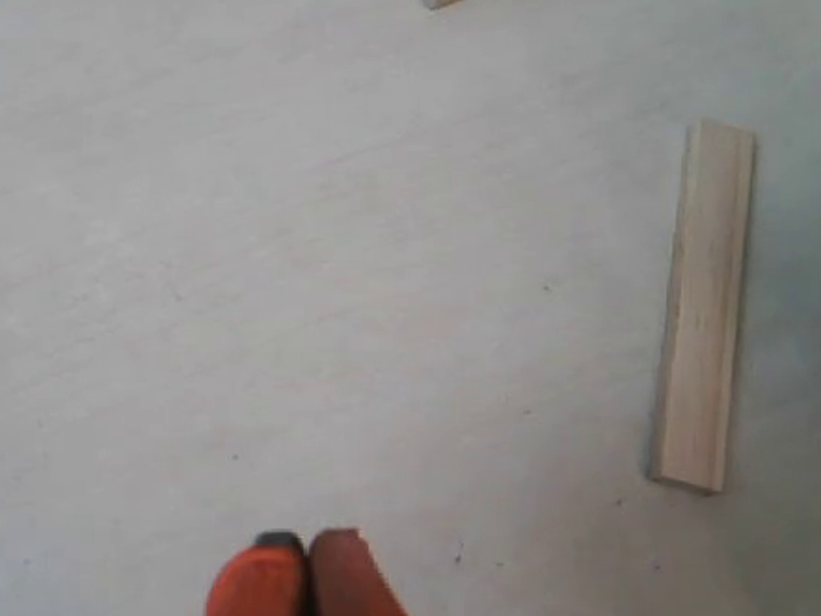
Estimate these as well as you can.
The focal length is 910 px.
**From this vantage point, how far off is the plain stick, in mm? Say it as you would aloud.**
two hundred forty-five millimetres

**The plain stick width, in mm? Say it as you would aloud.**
nineteen millimetres

